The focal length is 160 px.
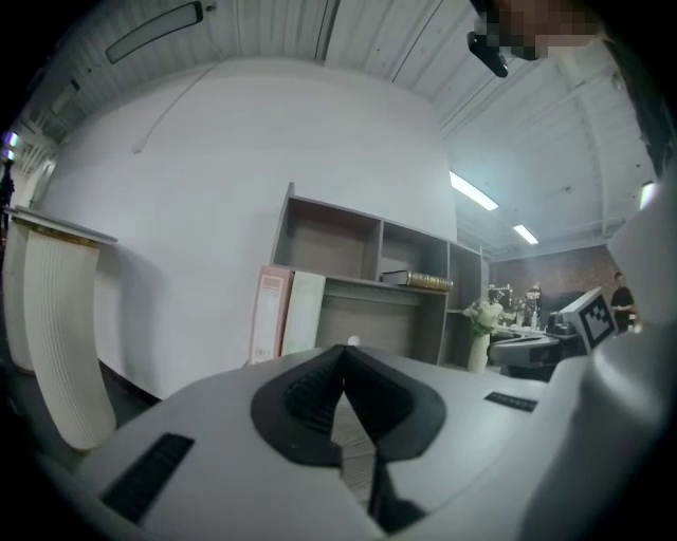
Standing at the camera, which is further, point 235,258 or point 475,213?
point 475,213

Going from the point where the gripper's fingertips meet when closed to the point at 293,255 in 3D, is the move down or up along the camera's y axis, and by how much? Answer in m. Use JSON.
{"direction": "up", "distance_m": 0.105}

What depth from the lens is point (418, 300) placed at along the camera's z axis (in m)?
0.637

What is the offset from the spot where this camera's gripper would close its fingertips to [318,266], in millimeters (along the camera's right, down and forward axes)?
(-86, -64, 457)

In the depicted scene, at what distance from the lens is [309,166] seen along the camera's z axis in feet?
1.979

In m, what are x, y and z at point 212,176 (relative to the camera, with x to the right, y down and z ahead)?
(-0.532, -0.386, 0.500)

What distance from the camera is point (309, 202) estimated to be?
1.471 ft

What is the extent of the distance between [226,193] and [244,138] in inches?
12.03

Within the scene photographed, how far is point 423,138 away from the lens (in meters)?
0.815

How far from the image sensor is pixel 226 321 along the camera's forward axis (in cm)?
47.7

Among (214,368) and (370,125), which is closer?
(214,368)

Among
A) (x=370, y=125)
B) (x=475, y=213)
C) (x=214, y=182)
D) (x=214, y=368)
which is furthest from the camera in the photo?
(x=475, y=213)

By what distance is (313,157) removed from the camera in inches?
24.08

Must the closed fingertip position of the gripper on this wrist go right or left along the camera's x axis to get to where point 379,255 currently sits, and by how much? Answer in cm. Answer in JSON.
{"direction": "right", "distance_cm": 11.1}

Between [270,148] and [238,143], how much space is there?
16.1 centimetres

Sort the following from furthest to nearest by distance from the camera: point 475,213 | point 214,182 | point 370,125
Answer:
point 475,213 > point 370,125 > point 214,182

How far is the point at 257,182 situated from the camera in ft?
1.792

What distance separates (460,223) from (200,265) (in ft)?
13.682

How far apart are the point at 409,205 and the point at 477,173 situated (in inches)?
87.65

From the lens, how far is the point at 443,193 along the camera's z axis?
0.785 metres

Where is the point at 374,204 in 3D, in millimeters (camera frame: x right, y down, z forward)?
(150, -285, 658)

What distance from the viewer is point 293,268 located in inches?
16.75

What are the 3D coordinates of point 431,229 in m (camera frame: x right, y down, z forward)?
(0.453, -0.201, 0.725)

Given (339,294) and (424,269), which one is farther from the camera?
(424,269)

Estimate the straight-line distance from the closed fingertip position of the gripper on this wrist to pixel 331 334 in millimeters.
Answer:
480

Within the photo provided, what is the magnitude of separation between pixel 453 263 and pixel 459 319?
0.936 feet

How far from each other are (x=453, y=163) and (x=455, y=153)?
17.4 centimetres
